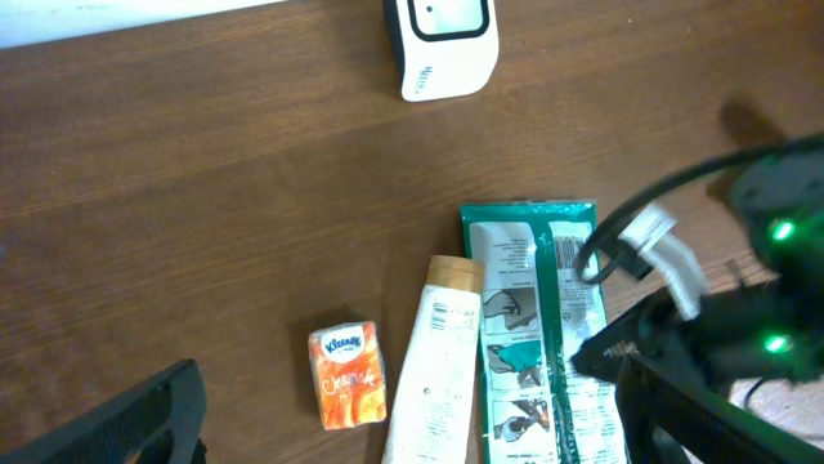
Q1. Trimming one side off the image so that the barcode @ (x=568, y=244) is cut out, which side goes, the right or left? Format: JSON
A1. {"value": "right"}

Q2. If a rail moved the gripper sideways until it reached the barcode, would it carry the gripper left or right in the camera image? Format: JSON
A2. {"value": "right"}

